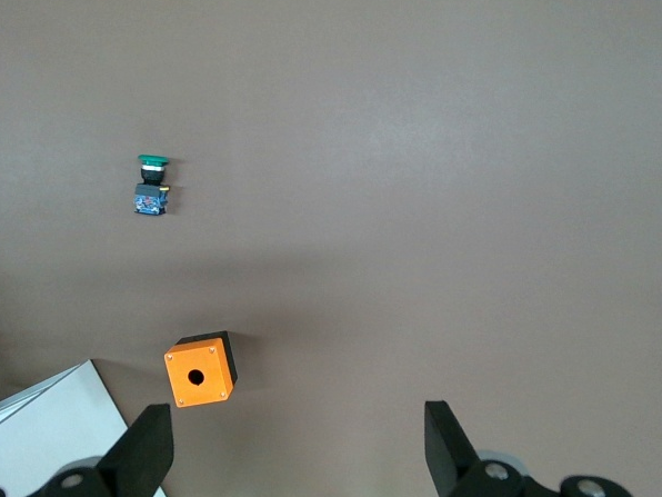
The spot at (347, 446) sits 65.0 centimetres from the camera.
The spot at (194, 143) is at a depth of 58.6 centimetres.
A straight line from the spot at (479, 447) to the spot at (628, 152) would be 47.1 centimetres long.
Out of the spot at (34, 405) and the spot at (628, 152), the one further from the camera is the spot at (628, 152).
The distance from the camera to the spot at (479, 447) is 64.8 centimetres.
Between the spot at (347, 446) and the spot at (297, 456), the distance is 7.9 centimetres.
